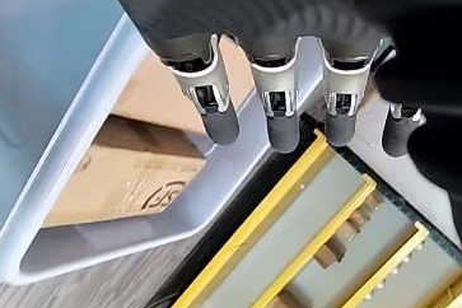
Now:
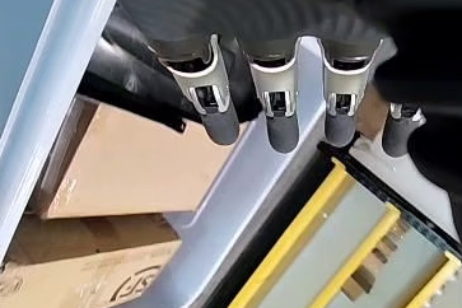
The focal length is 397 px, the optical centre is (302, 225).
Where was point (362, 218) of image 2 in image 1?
[339, 189]
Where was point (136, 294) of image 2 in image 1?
[160, 208]
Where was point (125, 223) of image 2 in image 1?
[161, 134]
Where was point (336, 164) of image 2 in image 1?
[318, 136]
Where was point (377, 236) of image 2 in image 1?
[352, 206]
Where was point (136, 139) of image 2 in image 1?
hidden
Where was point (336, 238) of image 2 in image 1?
[312, 208]
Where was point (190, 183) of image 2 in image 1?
hidden
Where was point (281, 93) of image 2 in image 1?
on the gripper
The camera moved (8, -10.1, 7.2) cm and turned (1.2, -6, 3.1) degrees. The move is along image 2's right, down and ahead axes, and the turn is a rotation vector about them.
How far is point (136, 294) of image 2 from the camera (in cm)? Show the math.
Match in image 1: (160, 208)
Lens distortion: small
Without the rotation = (160, 208) rotated by (-1.2, 6, -3.1) degrees = (205, 223)
Parallax in y = 223 - 294 = -71 px
Pixels from centre = 223 - 225 = -2 px
Depth = (focal length * move down - pixels from centre * move ahead) / parallax = (397 * (-10.1) - (-2) * 7.2) / (-71) = (-4009.7 - (-14.4)) / (-71) = -3995.3 / (-71) = 56.3 cm
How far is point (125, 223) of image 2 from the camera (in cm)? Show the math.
Match in image 1: (161, 134)
Lens distortion: small
Without the rotation = (161, 134) rotated by (-1.2, 6, -3.1) degrees = (203, 152)
Parallax in x = 203 - 125 = 78 px
Pixels from centre = 203 - 302 = -99 px
Depth = (focal length * move right - pixels from centre * move ahead) / parallax = (397 * 8 - (-99) * 7.2) / 78 = (3176 - (-712.8)) / 78 = 3888.8 / 78 = 49.9 cm
